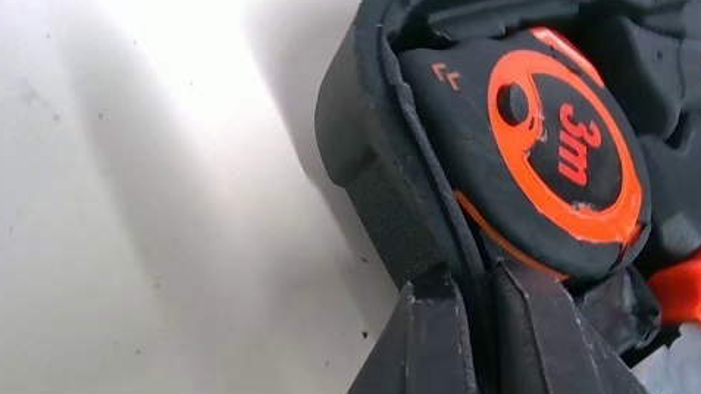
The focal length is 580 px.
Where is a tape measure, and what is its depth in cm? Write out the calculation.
Location: (553, 146)
Edges: (486, 39), (598, 279)
Size in the image = √((598 - 486)² + (279 - 39)²) = 265 px
Real size ≈ 5.2 cm
Depth = focal length × real size / size in the image = 580 × 5.2 / 265 = 11.4 cm
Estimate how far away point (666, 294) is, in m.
0.128
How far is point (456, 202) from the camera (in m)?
0.101
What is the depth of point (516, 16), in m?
0.125
